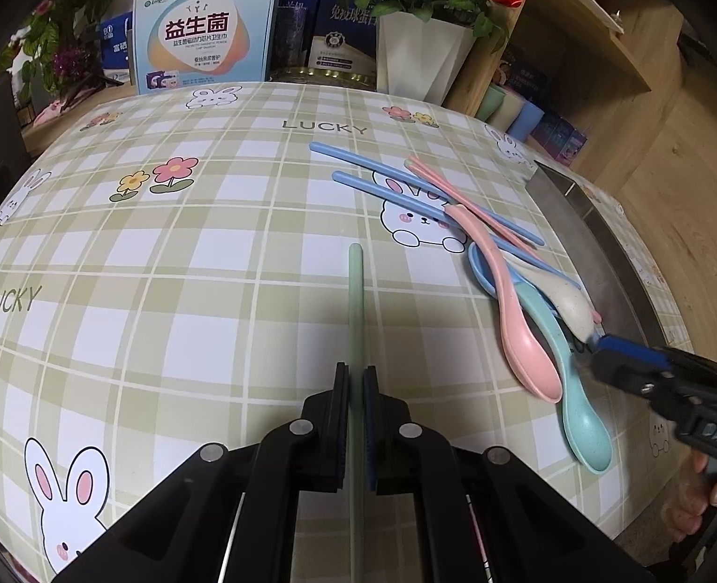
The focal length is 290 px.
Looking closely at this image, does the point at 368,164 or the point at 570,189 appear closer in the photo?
the point at 368,164

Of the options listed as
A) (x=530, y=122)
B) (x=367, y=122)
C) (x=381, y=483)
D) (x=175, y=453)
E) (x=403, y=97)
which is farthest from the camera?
(x=530, y=122)

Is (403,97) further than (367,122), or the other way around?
(403,97)

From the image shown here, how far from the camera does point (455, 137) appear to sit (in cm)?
34.5

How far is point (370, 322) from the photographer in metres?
0.150

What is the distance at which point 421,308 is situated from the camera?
163 mm

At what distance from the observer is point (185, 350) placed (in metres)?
0.118

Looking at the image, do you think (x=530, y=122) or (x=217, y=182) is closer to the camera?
(x=217, y=182)

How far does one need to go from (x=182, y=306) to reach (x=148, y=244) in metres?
0.058

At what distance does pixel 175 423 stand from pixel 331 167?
213 mm

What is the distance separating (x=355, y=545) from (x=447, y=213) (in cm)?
20.7

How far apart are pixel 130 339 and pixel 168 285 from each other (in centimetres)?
3.7

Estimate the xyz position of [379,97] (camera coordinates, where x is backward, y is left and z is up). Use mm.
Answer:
(-370, -34, 297)

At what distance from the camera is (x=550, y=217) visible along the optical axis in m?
0.273

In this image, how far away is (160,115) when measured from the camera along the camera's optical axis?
0.246m

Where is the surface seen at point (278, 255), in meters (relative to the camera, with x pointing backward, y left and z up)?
(-0.162, 0.046, 0.021)

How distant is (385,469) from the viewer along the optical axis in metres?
0.067

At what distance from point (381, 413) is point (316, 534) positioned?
6.4 centimetres

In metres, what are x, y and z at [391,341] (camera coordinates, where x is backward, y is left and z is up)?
(-0.147, -0.017, -0.025)

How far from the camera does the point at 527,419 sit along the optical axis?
0.444 feet

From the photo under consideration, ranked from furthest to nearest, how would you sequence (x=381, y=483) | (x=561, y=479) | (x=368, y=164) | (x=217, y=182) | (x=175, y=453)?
(x=368, y=164), (x=217, y=182), (x=561, y=479), (x=175, y=453), (x=381, y=483)

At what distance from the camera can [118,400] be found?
0.308 ft

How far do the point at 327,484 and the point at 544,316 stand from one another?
15.9cm
